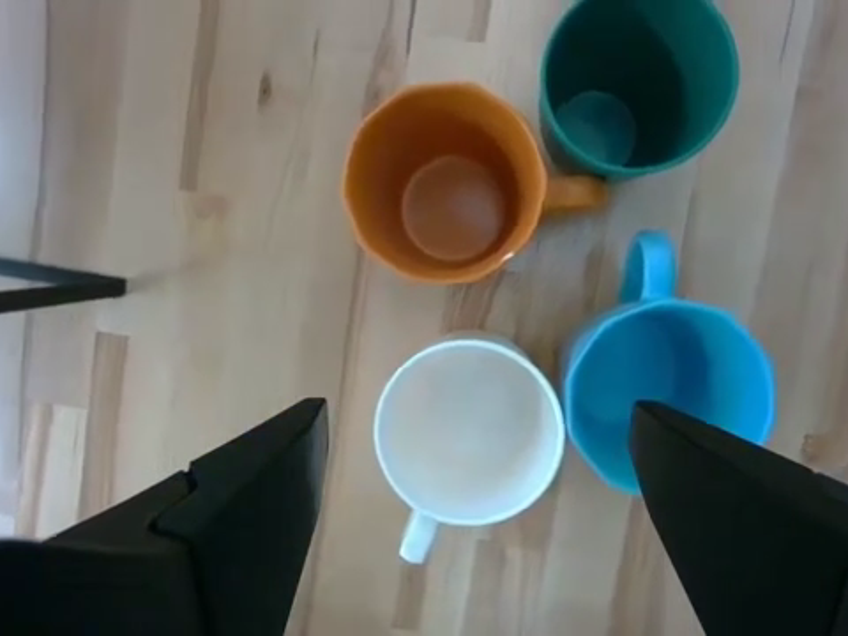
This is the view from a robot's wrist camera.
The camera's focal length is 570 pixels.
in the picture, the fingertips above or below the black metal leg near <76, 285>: Below.
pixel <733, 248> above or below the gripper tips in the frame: Above.
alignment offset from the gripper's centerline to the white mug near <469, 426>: Right 0.01 m, down 0.11 m.
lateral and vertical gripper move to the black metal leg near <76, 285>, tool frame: Left 0.21 m, down 0.03 m.
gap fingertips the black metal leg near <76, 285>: 0.30 m.
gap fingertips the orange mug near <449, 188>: 0.25 m.
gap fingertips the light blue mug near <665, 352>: 0.25 m.
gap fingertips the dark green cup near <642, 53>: 0.24 m.
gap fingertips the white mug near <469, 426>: 0.21 m.
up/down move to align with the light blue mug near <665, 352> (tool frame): Down 0.07 m.
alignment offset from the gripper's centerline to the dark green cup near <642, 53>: Right 0.09 m, up 0.08 m.
